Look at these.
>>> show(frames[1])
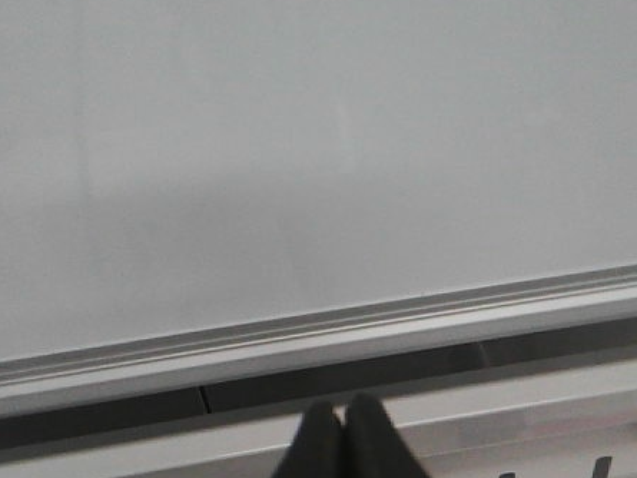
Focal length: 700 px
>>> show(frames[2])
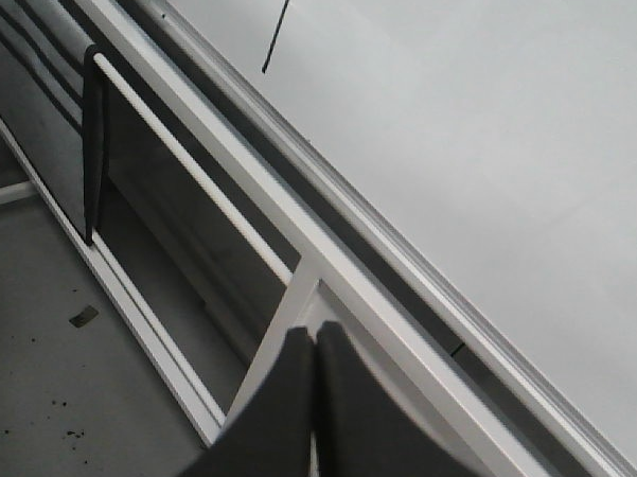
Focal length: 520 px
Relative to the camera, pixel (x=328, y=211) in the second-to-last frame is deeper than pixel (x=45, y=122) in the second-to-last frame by 1 in.
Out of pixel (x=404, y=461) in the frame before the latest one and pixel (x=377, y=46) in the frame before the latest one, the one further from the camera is pixel (x=377, y=46) in the frame before the latest one.
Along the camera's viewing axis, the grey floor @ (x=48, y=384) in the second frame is 39 in out.
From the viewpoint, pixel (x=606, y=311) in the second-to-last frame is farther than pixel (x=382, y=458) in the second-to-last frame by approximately 5 in.
